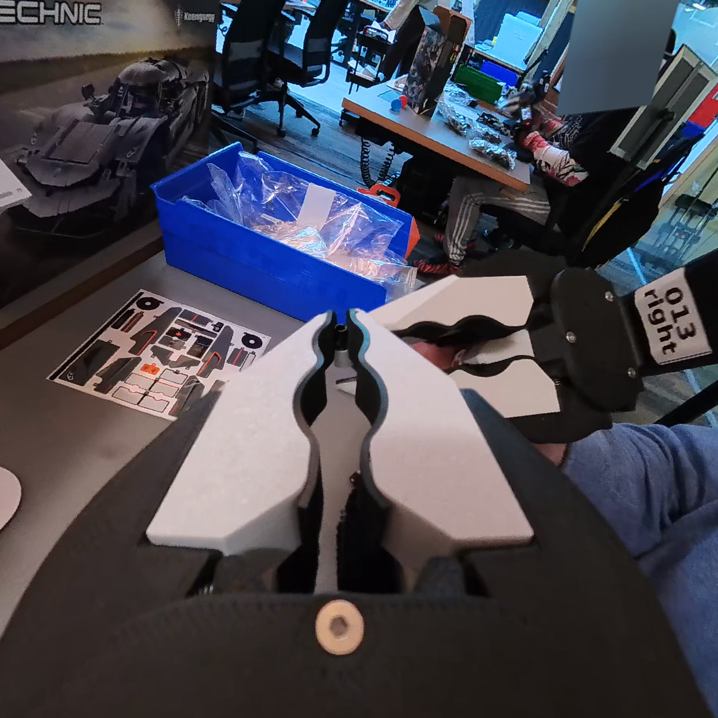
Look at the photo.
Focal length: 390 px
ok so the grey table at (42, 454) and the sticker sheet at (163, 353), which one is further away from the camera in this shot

My answer is the sticker sheet.

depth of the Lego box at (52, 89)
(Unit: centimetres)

32.4 centimetres, roughly.

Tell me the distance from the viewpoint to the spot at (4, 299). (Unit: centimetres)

Its depth is about 36.8 centimetres.

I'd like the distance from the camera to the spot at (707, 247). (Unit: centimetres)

Roughly 351.0 centimetres from the viewpoint.

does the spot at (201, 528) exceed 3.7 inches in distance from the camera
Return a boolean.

false

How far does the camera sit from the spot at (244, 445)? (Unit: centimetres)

7.9 centimetres.

